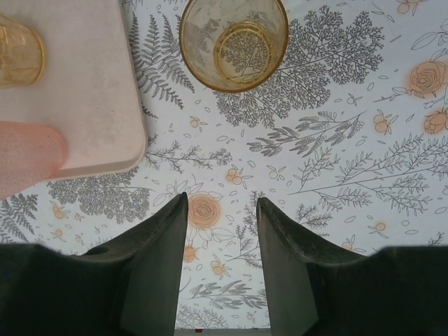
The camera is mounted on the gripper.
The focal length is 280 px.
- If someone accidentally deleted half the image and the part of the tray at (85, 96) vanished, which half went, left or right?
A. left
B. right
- A
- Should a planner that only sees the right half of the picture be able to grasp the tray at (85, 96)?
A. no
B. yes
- A
